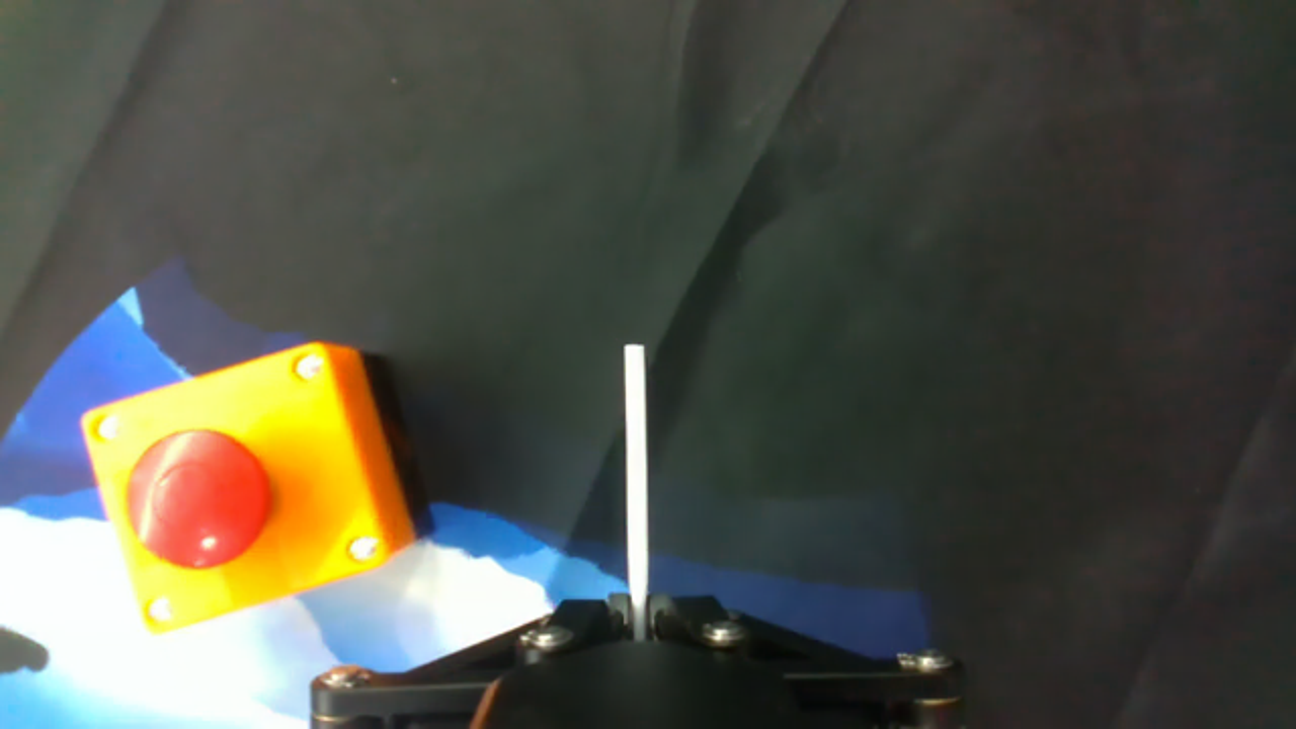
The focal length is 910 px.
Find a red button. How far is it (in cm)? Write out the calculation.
Position in the image: (199, 482)
Opposite edges: (128, 499), (270, 499)
Size in pixels = 270 − 128 = 142 px
True size ≈ 3.9 cm
Distance from the camera = focal length × true size / size in pixels = 910 × 3.9 / 142 = 25.0 cm
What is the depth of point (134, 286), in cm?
34.4
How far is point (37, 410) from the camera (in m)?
0.342
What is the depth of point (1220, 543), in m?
0.337
